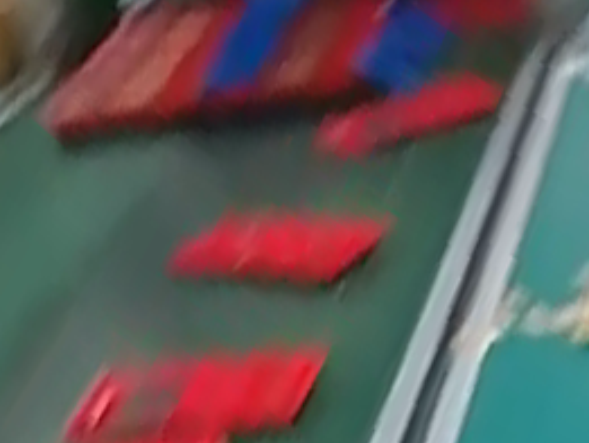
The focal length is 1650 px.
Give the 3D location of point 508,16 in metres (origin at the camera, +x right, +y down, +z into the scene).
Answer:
(0.177, -0.168, 1.360)

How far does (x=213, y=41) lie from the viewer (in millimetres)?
1429

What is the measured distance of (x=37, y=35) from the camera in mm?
1464

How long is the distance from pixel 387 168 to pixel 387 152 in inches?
1.25

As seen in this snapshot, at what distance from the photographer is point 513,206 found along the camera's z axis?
3.209ft

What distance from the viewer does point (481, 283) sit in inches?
36.47

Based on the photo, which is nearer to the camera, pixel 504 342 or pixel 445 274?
pixel 504 342

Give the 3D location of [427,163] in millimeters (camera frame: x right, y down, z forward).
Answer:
(85, -37, 1055)

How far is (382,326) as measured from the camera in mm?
967

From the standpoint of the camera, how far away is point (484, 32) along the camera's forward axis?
1.375m

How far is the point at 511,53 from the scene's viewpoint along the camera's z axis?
1352mm

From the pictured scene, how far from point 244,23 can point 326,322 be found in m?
0.530

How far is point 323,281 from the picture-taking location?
3.112 ft

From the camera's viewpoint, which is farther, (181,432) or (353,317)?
(353,317)

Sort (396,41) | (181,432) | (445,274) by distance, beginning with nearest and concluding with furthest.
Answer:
(181,432) → (445,274) → (396,41)

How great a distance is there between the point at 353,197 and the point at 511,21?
1.160 ft

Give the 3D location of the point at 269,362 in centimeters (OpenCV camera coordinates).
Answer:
(-1.2, 6.8, 79.2)

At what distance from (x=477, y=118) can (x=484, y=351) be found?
289mm

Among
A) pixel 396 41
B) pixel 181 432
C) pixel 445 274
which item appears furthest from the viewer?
pixel 396 41

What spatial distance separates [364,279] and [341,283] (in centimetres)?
1.5

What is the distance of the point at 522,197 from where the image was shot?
98.5 cm

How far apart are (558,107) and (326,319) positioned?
0.259m
